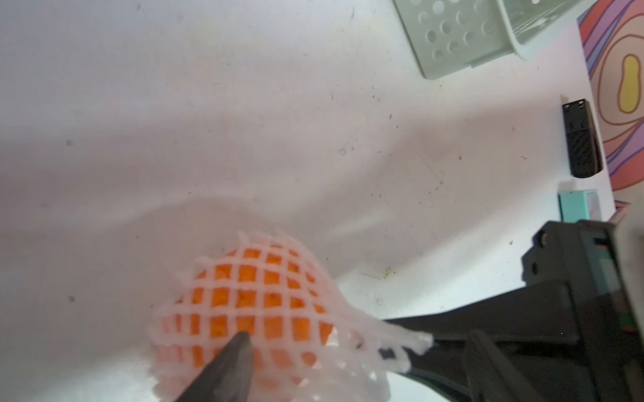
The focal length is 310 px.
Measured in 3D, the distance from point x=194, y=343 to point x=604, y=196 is 63.6 cm.
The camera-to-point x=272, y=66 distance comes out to 18.6 cm.
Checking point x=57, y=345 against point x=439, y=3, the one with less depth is point x=57, y=345.
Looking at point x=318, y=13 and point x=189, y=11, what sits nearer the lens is point x=189, y=11.
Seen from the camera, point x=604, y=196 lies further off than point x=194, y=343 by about 35.4 cm.
